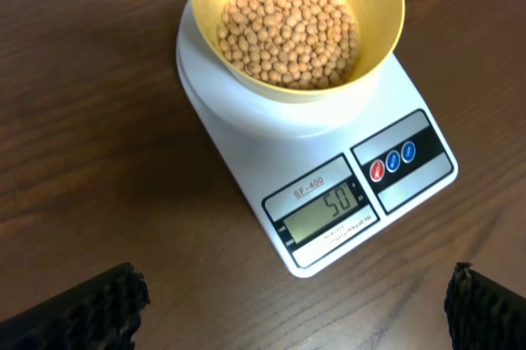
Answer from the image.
Q1. How big is the sideways gap from the hand to the pale yellow bowl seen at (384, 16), and which way? Tell me briefly.
A1. From here, 5.2 centimeters right.

Q2. Would you say the end effector should go up or down, in its camera view, to point directly at the pale yellow bowl? Tell me briefly.
A2. Go up.

Q3. What's the distance from my viewpoint to the pale yellow bowl? Tell me briefly.
A3. 19.2 centimeters.

Q4. Tell me which way, left or right, the TCP should go for the white digital scale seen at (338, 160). Tell me briefly.
A4. Right.

